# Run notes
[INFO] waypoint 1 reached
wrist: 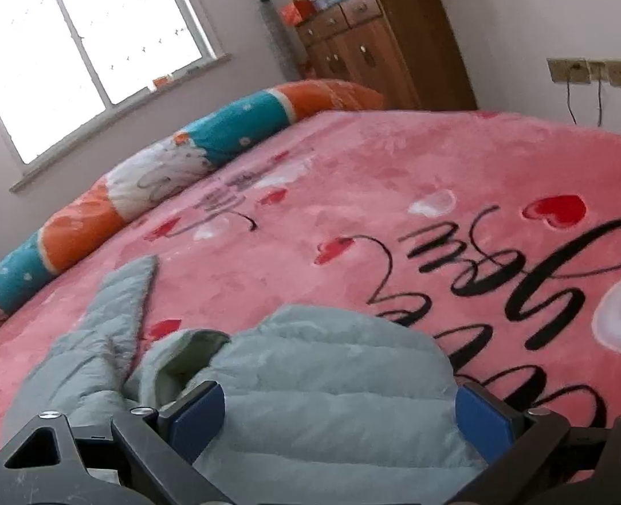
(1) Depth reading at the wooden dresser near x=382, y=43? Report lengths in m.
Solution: About 1.56 meters.
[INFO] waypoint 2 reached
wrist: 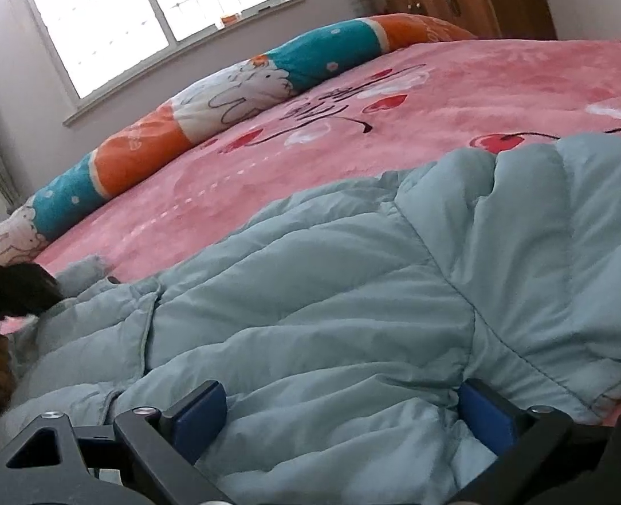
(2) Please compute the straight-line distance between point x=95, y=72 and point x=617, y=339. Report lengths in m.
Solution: About 2.68 meters.
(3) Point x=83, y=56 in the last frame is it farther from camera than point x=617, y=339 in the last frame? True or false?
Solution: True.
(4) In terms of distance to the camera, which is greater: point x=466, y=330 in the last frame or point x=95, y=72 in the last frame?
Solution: Point x=95, y=72 in the last frame.
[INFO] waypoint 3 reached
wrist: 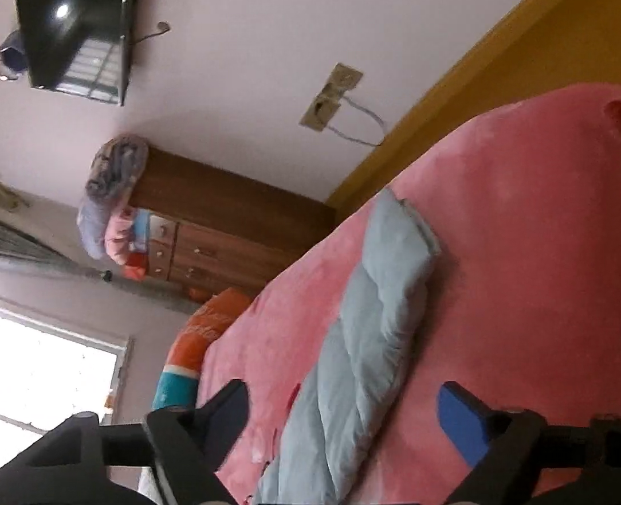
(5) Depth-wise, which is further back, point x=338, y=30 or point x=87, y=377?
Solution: Point x=87, y=377.
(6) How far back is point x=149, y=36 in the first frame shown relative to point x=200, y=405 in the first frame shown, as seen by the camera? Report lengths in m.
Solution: About 2.08 meters.
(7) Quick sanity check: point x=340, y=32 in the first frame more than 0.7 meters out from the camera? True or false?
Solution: True.
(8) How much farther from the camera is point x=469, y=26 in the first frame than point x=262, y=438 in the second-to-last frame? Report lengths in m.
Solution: 1.32 meters.
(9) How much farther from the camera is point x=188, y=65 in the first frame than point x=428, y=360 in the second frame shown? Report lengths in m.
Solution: 2.15 meters.
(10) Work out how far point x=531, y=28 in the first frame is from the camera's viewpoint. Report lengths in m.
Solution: About 1.19 meters.
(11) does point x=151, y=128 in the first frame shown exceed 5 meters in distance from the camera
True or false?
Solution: False.
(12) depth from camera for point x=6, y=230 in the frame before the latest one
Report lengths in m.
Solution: About 0.86 meters.
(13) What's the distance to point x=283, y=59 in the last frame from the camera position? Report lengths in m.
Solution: About 1.21 meters.
